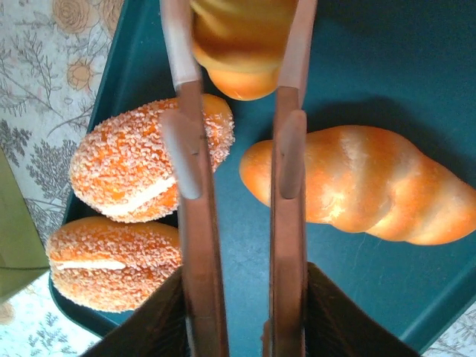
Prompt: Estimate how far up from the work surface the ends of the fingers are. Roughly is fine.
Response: Roughly 11 cm

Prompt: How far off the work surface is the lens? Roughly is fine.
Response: Roughly 19 cm

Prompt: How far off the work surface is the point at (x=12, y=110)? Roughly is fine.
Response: Roughly 0 cm

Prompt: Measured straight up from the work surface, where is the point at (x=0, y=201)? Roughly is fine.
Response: Roughly 2 cm

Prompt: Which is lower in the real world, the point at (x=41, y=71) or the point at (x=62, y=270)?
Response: The point at (x=41, y=71)

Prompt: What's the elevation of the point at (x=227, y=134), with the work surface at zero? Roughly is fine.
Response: Roughly 3 cm

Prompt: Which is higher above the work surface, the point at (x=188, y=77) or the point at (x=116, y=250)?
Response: The point at (x=188, y=77)

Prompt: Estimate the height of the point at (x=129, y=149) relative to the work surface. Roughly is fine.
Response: Roughly 6 cm

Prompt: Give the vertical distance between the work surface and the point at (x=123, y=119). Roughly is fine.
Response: Roughly 5 cm

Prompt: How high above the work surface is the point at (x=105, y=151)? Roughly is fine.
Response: Roughly 6 cm

